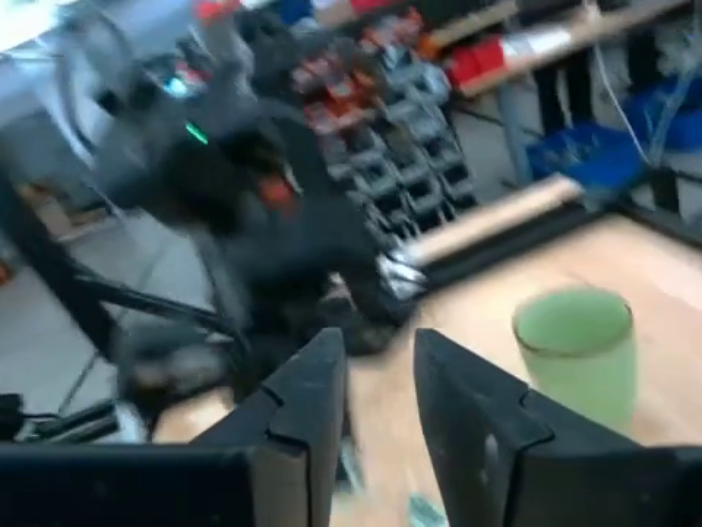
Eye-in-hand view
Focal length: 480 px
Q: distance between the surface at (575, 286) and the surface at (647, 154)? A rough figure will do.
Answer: 8 feet
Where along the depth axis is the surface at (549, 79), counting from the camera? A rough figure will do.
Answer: 9 feet
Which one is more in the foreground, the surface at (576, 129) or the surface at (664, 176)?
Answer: the surface at (664, 176)
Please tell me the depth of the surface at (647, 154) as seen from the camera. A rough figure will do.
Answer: 8 feet
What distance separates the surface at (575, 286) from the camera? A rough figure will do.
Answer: 2 feet
